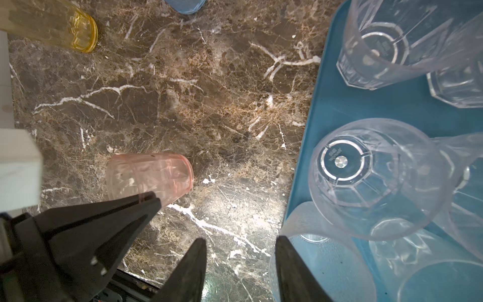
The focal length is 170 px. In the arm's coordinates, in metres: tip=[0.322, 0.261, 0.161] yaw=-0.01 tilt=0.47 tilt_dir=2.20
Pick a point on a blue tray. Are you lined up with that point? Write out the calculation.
Blue tray: pixel (403, 101)
Spot straight below the gripper: (272, 178)
Offset right in the image ≈ 0.139 m
Offset up in the image ≈ 0.091 m
Image right, in the arm's axes = (cos(yaw), sin(yaw)) = (cos(-0.01), sin(-0.01)) = (1.000, -0.010)
Image up, in the arm's axes = (-sin(yaw), cos(yaw)) = (0.010, 1.000)
Move = offset right × image right + offset up × image up = 0.139 × (1.000, -0.010) + 0.091 × (0.010, 1.000) = (0.140, 0.090) m
Target = tip + move = (0.322, 0.261) + (0.140, 0.090) = (0.462, 0.351) m
Distance to move = √(0.140² + 0.090²) = 0.166 m
Lined up (within 0.02 m)? 0.166 ≥ 0.02, so no
